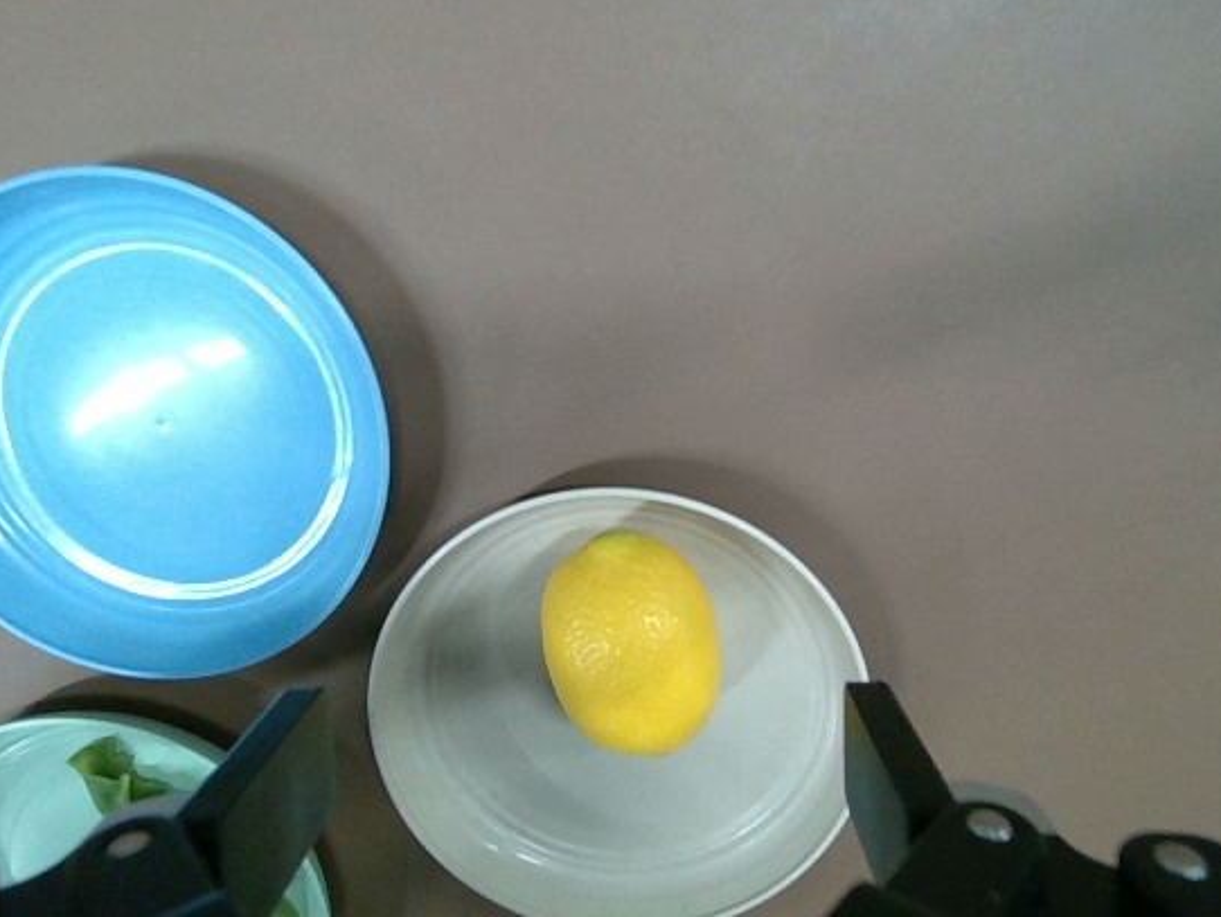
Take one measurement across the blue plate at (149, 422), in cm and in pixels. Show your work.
Physical span: about 19.9 cm
Edge pixels: (157, 174), (157, 677)
Span in pixels = 677 - 174 = 503 px
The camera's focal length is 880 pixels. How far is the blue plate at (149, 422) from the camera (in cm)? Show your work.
Depth = focal length * physical span / span in pixels = 880 * 19.9 / 503 = 34.8 cm
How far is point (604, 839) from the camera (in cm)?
37.4
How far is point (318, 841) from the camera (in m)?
0.395
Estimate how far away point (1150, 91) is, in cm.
30.2
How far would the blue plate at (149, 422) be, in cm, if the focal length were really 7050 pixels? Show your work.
Depth = focal length * physical span / span in pixels = 7050 * 19.9 / 503 = 278.9 cm
